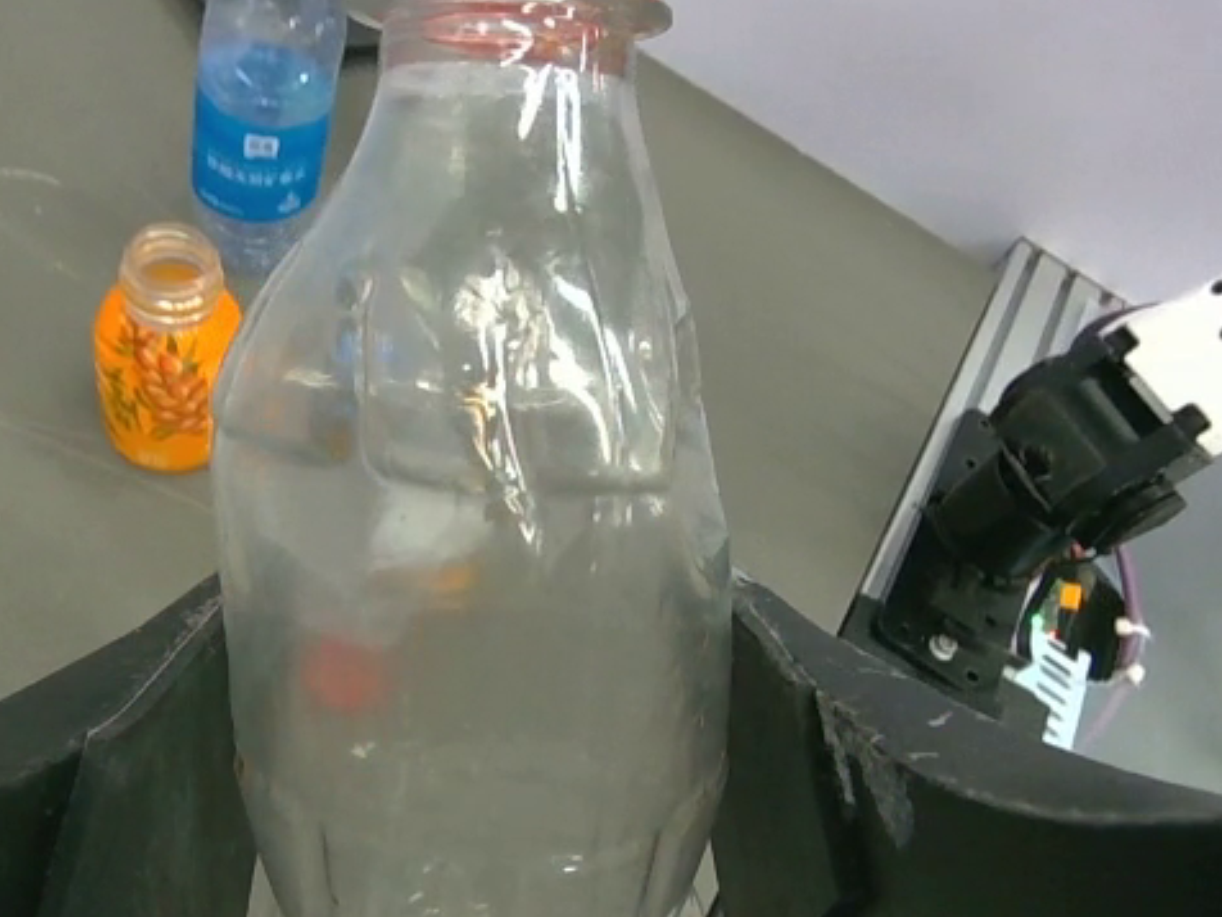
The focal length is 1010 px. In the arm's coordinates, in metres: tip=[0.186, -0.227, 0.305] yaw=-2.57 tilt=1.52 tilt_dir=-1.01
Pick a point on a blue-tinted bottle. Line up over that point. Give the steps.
Blue-tinted bottle: at (268, 60)
Where the gripper would land: (484, 575)
Gap right in the picture ≈ -0.068 m
Gap up in the picture ≈ 0.333 m
Picture right, in the arm's axes = (cos(yaw), sin(yaw)) = (cos(-2.57), sin(-2.57)) = (-0.841, -0.541)
Picture up, in the arm's axes = (-sin(yaw), cos(yaw)) = (0.541, -0.841)
Move = gap right × picture right + gap up × picture up = -0.068 × (-0.841, -0.541) + 0.333 × (0.541, -0.841) = (0.237, -0.243) m
Target = tip + move = (0.186, -0.227) + (0.237, -0.243) = (0.423, -0.470) m
Distance to move = √(0.237² + (-0.243)²) = 0.339 m
Lined up before the move (within 0.02 m)? 0.339 ≥ 0.02, so no
